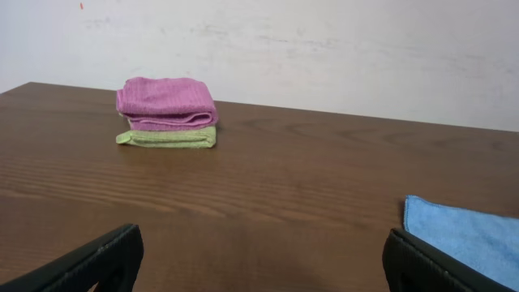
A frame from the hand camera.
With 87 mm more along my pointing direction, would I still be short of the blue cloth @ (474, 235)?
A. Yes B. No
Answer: A
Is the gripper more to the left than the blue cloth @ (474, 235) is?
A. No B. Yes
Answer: B
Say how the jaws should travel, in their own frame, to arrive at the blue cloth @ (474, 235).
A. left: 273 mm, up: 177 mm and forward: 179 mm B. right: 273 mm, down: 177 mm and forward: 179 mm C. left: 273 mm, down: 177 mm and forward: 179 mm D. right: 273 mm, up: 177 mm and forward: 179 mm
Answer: B
